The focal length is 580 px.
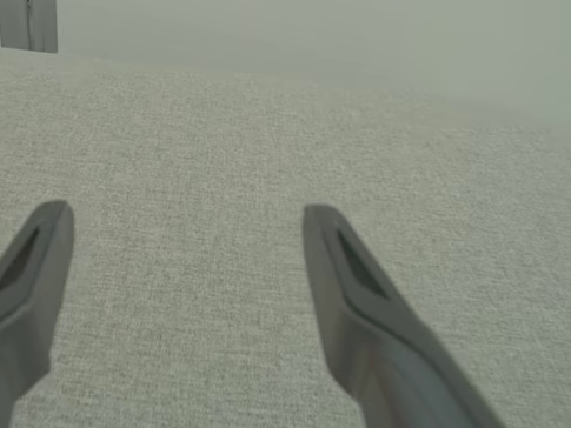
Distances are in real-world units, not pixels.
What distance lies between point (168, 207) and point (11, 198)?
78 millimetres

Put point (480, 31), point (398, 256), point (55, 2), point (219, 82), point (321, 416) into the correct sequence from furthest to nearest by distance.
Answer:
1. point (480, 31)
2. point (55, 2)
3. point (219, 82)
4. point (398, 256)
5. point (321, 416)

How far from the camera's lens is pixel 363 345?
0.09m

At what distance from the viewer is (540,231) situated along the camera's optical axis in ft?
1.15

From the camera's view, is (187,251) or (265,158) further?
(265,158)

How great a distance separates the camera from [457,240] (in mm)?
323

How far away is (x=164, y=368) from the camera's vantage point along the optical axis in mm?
218

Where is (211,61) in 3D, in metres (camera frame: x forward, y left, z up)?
(0.751, 0.096, 0.200)

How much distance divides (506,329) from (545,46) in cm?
63.2

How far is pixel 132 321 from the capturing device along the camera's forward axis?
0.23 meters

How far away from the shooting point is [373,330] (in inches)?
3.32

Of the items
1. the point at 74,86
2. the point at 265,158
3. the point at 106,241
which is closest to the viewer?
the point at 106,241

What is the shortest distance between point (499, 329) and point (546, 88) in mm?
655

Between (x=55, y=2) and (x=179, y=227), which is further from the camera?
(x=55, y=2)

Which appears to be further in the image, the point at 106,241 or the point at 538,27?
the point at 538,27

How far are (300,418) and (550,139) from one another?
333 millimetres

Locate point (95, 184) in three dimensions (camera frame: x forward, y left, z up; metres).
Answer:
(0.288, 0.097, 0.015)

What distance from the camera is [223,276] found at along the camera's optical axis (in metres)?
0.26

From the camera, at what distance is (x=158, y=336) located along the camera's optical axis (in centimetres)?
22.7

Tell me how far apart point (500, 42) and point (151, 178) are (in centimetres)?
62.9

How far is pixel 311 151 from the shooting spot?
364 mm

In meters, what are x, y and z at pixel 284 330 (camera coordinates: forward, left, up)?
(0.245, 0.001, -0.047)

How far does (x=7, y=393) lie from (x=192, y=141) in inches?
10.83
